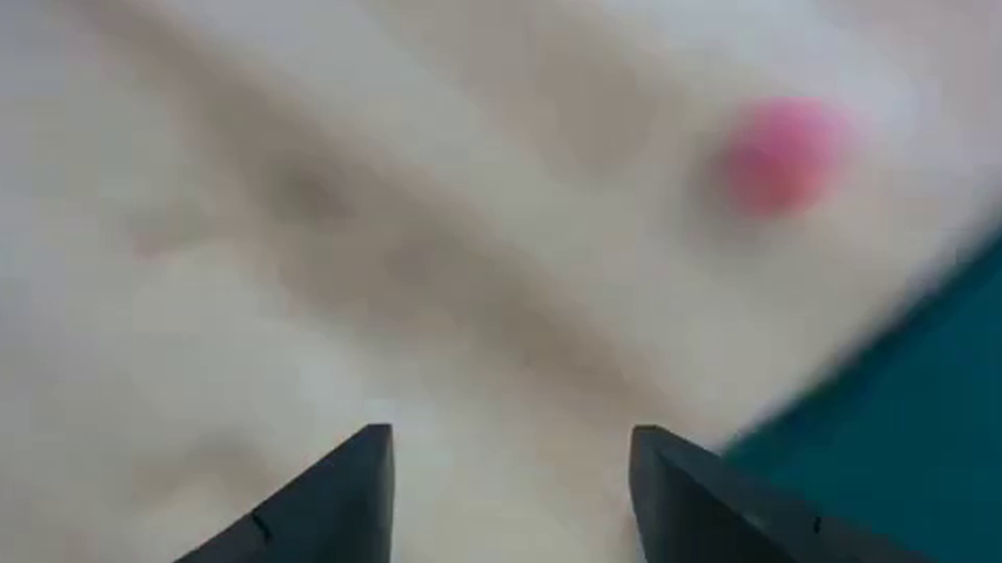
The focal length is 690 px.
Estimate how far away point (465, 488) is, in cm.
23.3
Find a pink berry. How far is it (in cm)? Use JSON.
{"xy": [784, 154], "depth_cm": 20.2}
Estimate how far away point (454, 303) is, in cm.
22.7
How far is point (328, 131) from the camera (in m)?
0.225
